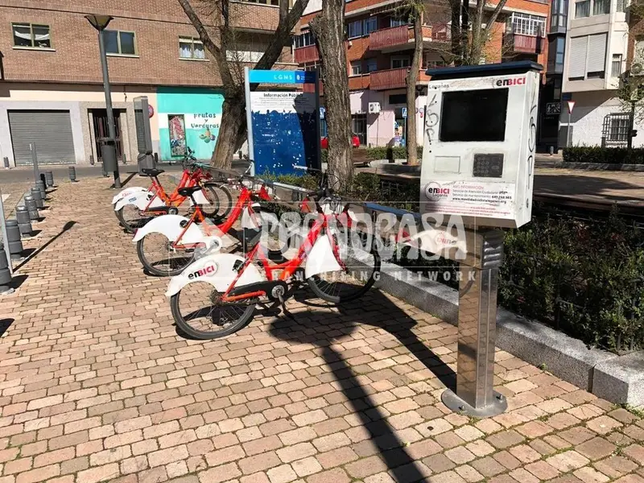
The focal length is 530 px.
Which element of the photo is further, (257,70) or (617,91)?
(617,91)

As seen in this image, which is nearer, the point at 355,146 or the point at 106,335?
the point at 106,335

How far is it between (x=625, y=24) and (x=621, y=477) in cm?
3698

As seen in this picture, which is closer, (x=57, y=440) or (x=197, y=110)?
(x=57, y=440)

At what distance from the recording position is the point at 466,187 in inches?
113

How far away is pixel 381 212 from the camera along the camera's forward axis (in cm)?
435

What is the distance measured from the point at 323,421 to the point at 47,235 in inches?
291

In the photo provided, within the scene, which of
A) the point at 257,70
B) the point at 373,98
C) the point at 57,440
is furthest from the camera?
the point at 373,98

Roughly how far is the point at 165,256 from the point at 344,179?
307 cm

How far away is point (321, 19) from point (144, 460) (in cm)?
699

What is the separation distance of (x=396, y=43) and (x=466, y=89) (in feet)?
110

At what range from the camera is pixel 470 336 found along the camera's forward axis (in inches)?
127

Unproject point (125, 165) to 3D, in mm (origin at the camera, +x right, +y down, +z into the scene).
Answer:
(-9596, -3709, 26047)

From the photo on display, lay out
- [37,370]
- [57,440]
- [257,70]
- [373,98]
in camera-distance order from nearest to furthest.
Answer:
[57,440] → [37,370] → [257,70] → [373,98]

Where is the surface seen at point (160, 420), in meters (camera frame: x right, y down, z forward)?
(-1.00, 1.11, 3.30)

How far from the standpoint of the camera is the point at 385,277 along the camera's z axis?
5.55 m

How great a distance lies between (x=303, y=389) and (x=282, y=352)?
62 centimetres

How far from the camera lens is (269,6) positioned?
31.5m

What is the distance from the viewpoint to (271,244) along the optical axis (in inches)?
203

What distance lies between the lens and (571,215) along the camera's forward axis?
5211 millimetres

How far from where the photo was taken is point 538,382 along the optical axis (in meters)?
3.62

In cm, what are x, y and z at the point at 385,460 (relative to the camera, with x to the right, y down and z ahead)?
(34, 118, 288)

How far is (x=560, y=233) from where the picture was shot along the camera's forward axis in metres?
4.79
